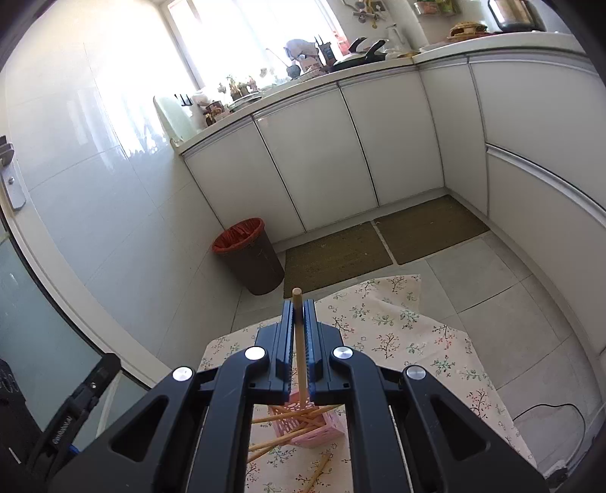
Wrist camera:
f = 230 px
Point column 192, row 248 — depth? (Unit: mm)
907
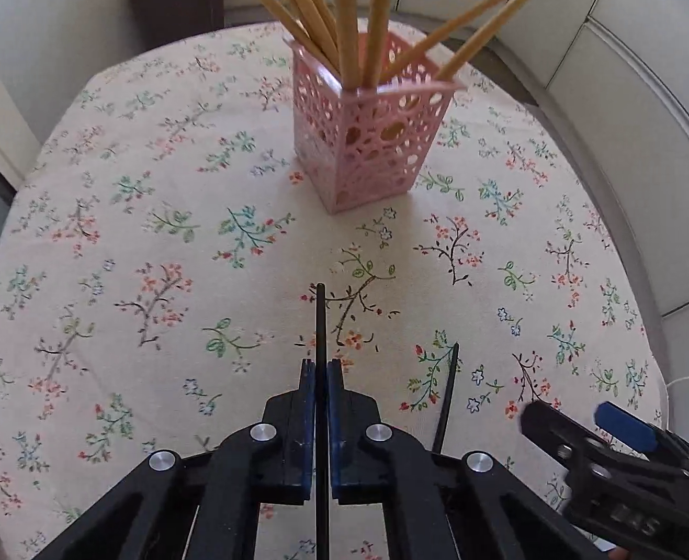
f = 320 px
Point column 469, row 108 — depth? (Unit: mm)
299
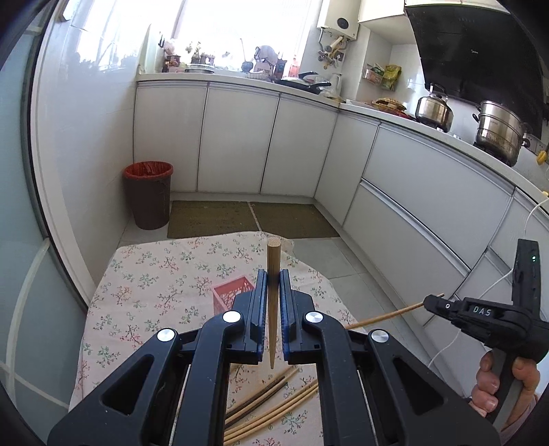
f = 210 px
Point column 241, row 131 — depth? (Unit: mm)
1096
